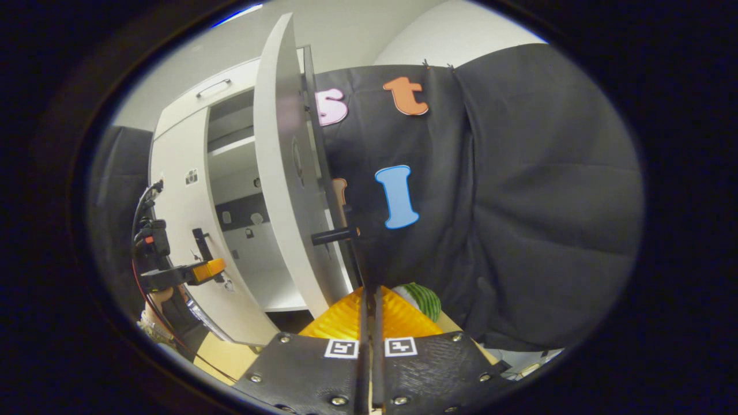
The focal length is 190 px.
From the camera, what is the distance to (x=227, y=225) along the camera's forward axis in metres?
0.49

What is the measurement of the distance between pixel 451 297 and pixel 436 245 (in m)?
0.44

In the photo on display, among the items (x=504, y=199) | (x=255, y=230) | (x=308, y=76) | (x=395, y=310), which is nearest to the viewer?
(x=395, y=310)

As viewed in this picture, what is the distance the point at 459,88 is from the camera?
2.239 ft

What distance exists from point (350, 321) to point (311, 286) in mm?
36

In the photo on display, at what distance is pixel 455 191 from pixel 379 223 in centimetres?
38.3

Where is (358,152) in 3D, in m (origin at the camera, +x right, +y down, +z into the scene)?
(-0.051, -0.288, 0.746)

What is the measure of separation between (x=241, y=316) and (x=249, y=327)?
5.3cm

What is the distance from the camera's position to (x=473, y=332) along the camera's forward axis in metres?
0.90

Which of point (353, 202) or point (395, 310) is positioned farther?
point (353, 202)

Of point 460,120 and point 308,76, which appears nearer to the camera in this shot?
point 308,76

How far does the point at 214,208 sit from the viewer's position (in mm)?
288

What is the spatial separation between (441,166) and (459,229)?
1.139 ft

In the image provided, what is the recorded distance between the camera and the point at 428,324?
79 millimetres

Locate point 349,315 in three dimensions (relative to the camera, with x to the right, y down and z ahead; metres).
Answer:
(-0.012, 0.070, 0.094)

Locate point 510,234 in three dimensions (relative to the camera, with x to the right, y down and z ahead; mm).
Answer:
(624, 112, 647)

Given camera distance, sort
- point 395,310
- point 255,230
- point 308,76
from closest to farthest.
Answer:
1. point 395,310
2. point 308,76
3. point 255,230

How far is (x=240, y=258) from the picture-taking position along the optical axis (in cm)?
51.8

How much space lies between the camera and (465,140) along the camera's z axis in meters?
0.73

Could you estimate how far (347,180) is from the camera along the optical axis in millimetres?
756

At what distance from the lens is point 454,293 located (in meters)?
0.92

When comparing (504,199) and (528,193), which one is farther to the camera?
(504,199)

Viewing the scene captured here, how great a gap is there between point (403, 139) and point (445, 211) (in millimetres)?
409
